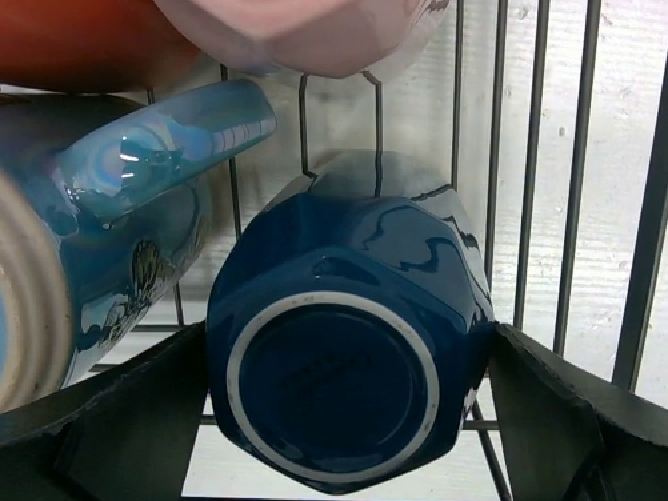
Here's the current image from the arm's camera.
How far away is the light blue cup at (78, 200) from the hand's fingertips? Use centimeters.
Approx. 7.8 centimeters
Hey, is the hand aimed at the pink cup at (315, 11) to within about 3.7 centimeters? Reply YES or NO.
NO
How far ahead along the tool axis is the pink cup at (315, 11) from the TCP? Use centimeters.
Approx. 1.5 centimeters
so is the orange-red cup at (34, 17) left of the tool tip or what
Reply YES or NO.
YES
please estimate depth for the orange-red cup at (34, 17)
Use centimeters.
Approx. 11.3 centimeters
